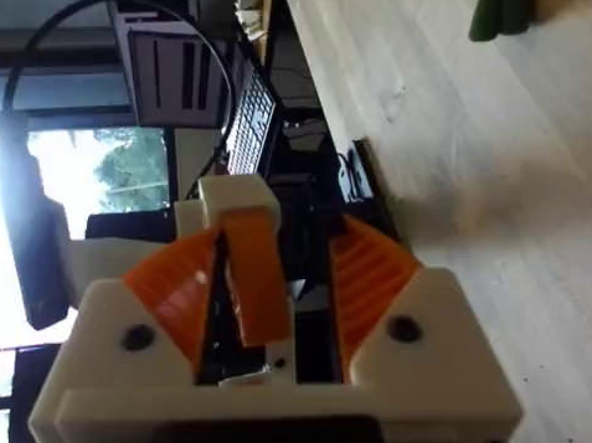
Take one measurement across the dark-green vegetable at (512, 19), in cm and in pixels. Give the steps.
Real span ≈ 3.5 cm
Edge pixels: (472, 19), (538, 19)
Span in pixels = 538 − 472 = 66 px
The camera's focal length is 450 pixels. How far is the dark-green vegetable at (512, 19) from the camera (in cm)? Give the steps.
Distance from the camera = focal length × real span / span in pixels = 450 × 3.5 / 66 = 23.9 cm
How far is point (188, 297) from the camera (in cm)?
13.5
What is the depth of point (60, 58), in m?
3.512
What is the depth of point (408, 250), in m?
0.410
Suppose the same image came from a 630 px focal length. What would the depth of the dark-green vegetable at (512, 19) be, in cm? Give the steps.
Distance from the camera = focal length × real span / span in pixels = 630 × 3.5 / 66 = 33.4 cm
